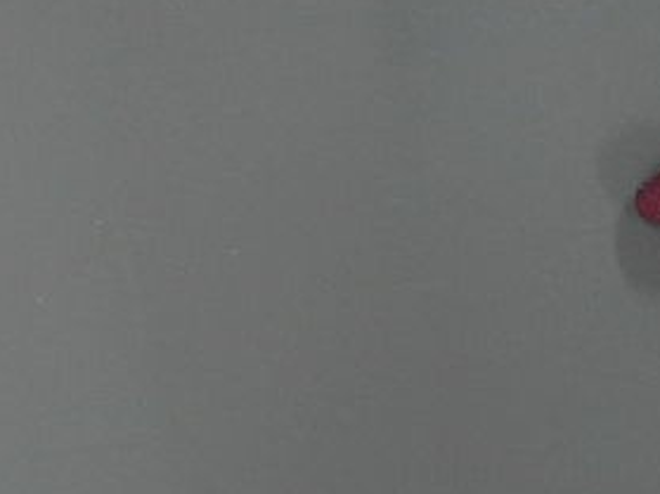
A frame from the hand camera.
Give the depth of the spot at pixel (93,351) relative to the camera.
Approximately 34.3 cm.
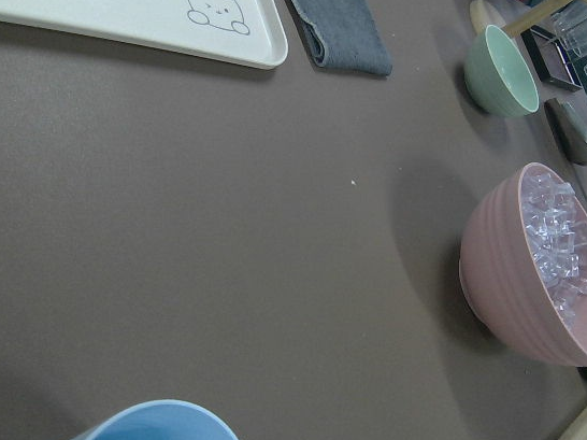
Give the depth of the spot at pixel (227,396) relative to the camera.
Approximately 28.6 cm.
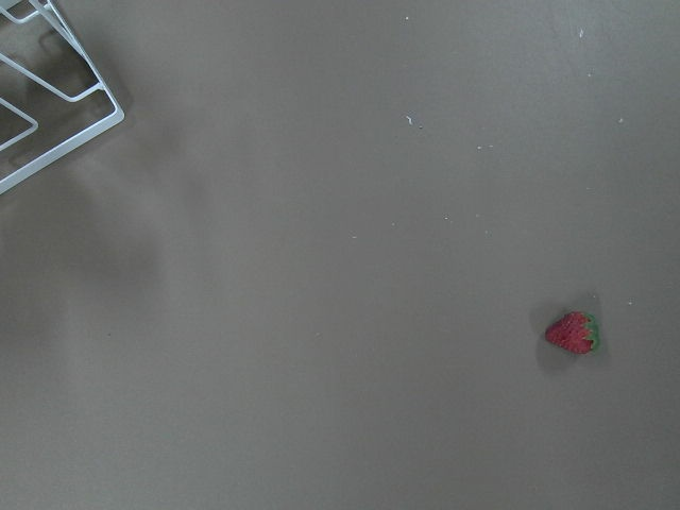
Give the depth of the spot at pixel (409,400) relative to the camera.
Approximately 37.9 cm.
